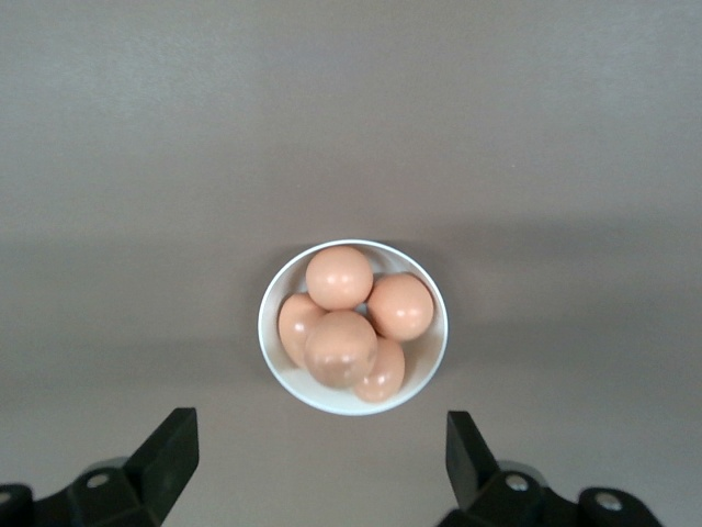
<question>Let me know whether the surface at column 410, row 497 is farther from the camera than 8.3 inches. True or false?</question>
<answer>true</answer>
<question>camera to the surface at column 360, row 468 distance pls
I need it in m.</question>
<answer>0.345 meters.</answer>
